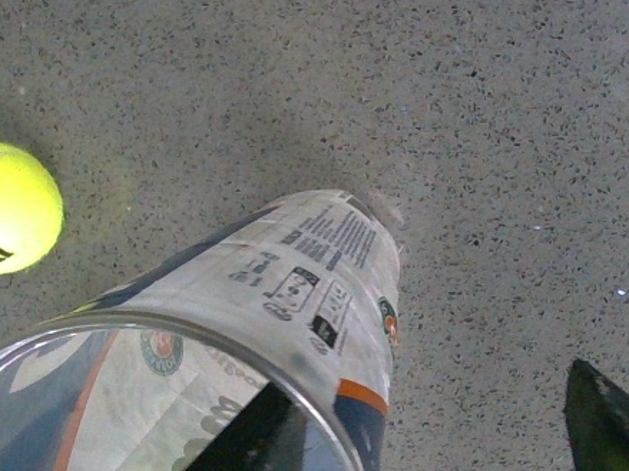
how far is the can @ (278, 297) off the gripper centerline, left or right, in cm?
left 2.7 cm
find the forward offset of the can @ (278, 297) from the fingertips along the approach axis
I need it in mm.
13 mm
